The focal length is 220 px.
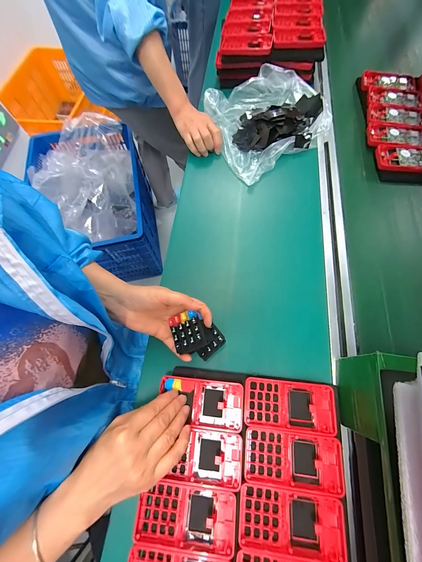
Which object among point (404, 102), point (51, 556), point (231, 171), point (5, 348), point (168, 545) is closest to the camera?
point (5, 348)

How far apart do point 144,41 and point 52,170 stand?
88.7 centimetres

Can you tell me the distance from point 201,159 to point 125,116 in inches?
19.37

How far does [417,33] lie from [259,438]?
1846 mm

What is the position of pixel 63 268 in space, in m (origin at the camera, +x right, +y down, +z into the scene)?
(-0.179, -0.015, 0.269)

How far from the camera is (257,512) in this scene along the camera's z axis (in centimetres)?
27.8

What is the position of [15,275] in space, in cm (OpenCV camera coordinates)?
(-16.6, -0.4, 18.8)

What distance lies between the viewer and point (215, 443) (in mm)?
306

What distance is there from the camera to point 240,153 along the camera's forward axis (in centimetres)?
51.9

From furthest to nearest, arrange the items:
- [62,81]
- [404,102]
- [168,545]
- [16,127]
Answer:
[62,81]
[16,127]
[404,102]
[168,545]

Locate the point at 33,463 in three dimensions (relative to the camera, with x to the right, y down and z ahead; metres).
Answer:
(-0.166, 0.171, 0.207)

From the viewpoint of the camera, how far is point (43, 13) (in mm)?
1277

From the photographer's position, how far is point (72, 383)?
0.263 m

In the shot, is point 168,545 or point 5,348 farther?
point 168,545

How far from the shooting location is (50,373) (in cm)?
23.6

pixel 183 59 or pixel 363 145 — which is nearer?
pixel 363 145

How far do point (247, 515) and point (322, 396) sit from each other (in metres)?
0.178

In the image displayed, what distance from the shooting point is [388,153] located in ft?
1.608

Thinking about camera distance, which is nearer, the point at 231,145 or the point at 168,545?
the point at 168,545

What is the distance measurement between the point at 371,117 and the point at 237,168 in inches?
14.00

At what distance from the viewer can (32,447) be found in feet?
0.662

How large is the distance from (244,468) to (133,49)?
79.1cm

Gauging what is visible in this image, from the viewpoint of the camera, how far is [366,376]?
0.892ft
